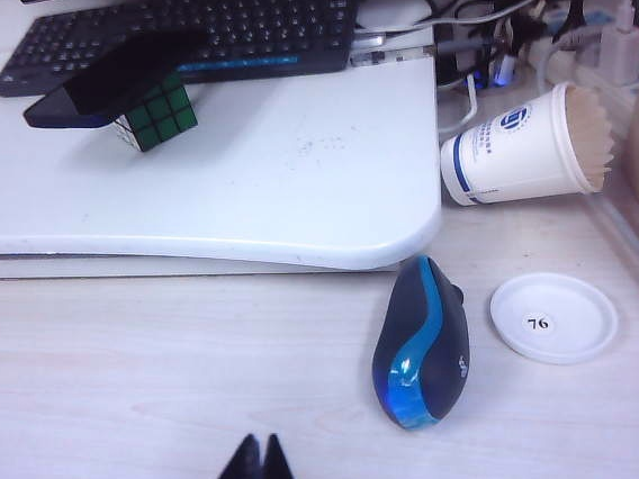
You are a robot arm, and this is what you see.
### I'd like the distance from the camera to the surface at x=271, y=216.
Looks like 13.7 inches.

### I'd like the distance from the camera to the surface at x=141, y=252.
Looks like 14.1 inches.

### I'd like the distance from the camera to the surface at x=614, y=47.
Looks like 17.0 inches.

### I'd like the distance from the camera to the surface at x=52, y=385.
Looks like 13.4 inches.

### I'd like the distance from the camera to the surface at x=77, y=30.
Looks like 24.6 inches.

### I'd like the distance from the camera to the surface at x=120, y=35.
Looks like 23.4 inches.

